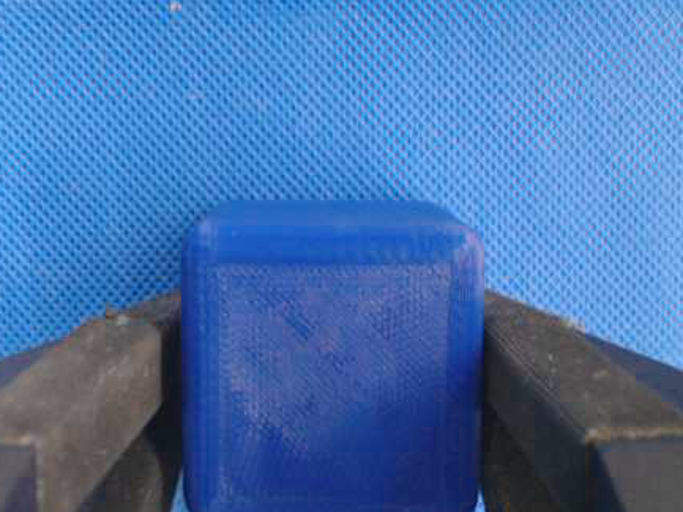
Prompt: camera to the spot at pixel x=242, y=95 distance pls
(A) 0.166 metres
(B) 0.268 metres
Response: A

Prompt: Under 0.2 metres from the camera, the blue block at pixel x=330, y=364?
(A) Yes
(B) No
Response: A

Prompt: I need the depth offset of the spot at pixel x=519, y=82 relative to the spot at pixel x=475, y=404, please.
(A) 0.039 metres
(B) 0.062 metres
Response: A

